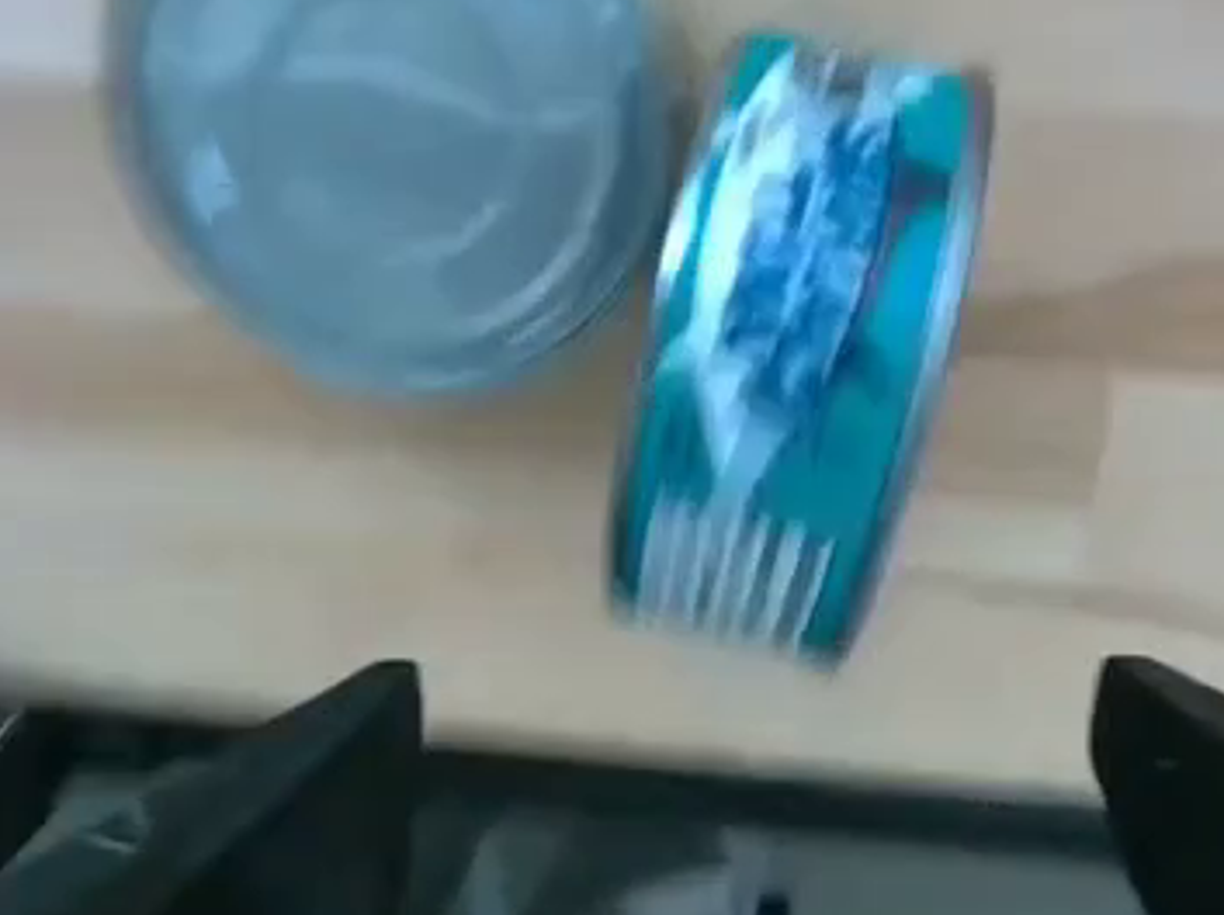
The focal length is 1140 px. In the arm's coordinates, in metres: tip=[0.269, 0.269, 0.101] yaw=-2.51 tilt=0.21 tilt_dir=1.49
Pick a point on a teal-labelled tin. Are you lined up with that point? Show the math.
Teal-labelled tin: pixel (795, 348)
Spot straight below the gripper: (800, 576)
Offset right in the picture ≈ -0.001 m
Offset up in the picture ≈ 0.027 m
Picture right, in the arm's axes = (cos(yaw), sin(yaw)) = (cos(-2.51), sin(-2.51)) = (-0.807, -0.590)
Picture up, in the arm's axes = (-sin(yaw), cos(yaw)) = (0.590, -0.807)
Move = offset right × picture right + offset up × picture up = -0.001 × (-0.807, -0.590) + 0.027 × (0.590, -0.807) = (0.017, -0.021) m
Target = tip + move = (0.269, 0.269) + (0.017, -0.021) = (0.286, 0.248) m
Distance to move = √(0.017² + (-0.021)²) = 0.027 m
Lined up (within 0.02 m)? 0.027 ≥ 0.02, so no
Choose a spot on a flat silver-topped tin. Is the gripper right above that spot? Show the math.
Flat silver-topped tin: pixel (379, 136)
Spot straight below the gripper: (800, 576)
Offset right in the picture ≈ -0.066 m
Offset up in the picture ≈ 0.038 m
Picture right, in the arm's axes = (cos(yaw), sin(yaw)) = (cos(-2.51), sin(-2.51)) = (-0.807, -0.590)
Picture up, in the arm's axes = (-sin(yaw), cos(yaw)) = (0.590, -0.807)
Move = offset right × picture right + offset up × picture up = -0.066 × (-0.807, -0.590) + 0.038 × (0.590, -0.807) = (0.076, 0.008) m
Target = tip + move = (0.269, 0.269) + (0.076, 0.008) = (0.345, 0.277) m
Distance to move = √(0.076² + 0.008²) = 0.076 m
Lined up (within 0.02 m)? 0.076 ≥ 0.02, so no
